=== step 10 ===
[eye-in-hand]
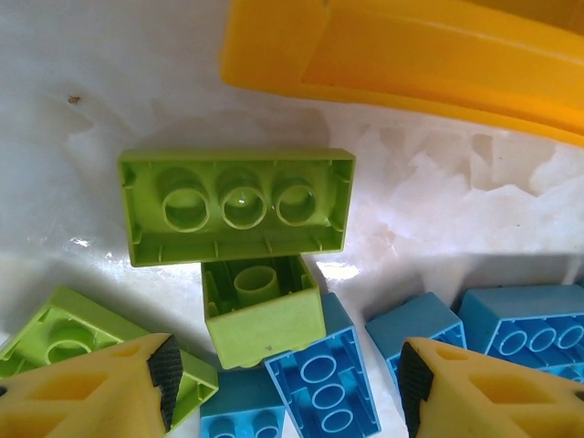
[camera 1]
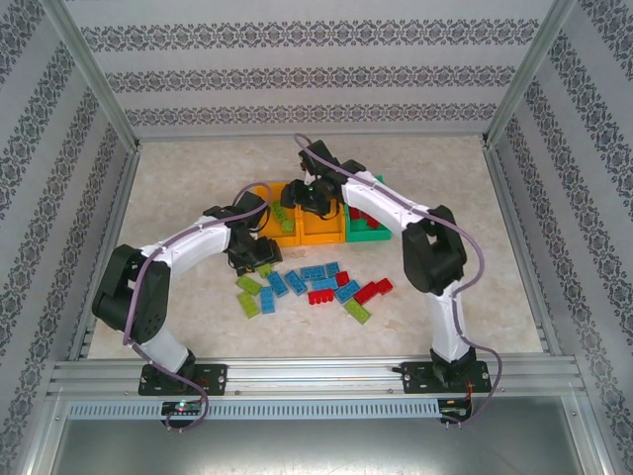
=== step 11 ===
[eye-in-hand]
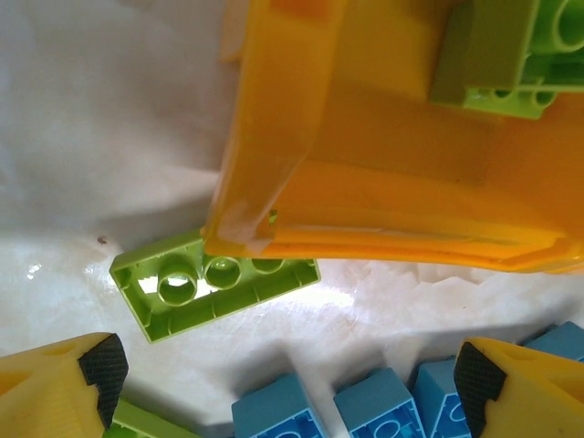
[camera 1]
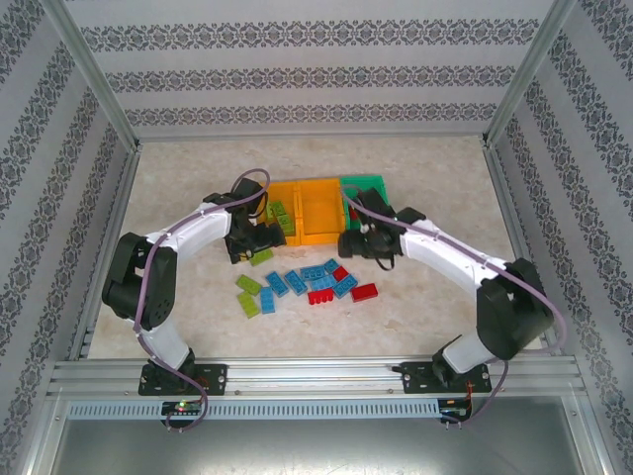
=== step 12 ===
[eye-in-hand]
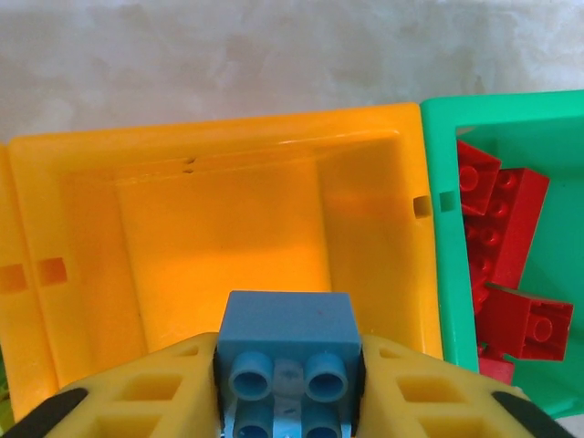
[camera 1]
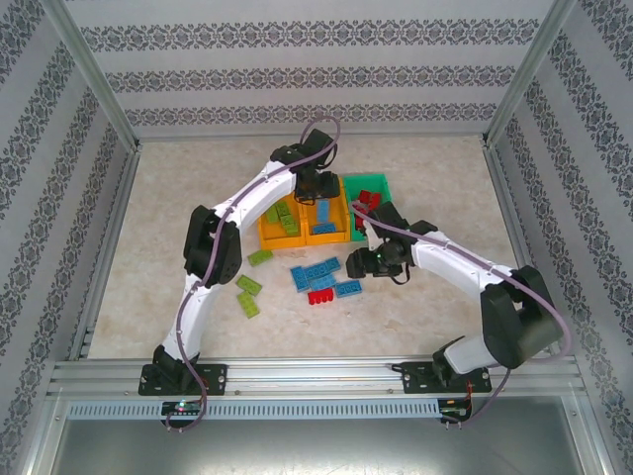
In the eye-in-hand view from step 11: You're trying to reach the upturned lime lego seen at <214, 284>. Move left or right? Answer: It's left for the upturned lime lego seen at <214, 284>.
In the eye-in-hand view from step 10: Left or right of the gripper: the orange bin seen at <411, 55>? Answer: Right, that's it.
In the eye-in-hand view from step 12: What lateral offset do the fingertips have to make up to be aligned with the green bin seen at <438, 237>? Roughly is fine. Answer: About 2 in to the right, I think.
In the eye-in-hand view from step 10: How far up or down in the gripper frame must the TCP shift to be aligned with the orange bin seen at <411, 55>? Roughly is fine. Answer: A correction of 3 in up.
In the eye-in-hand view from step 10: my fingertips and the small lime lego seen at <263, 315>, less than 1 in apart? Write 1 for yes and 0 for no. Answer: 1
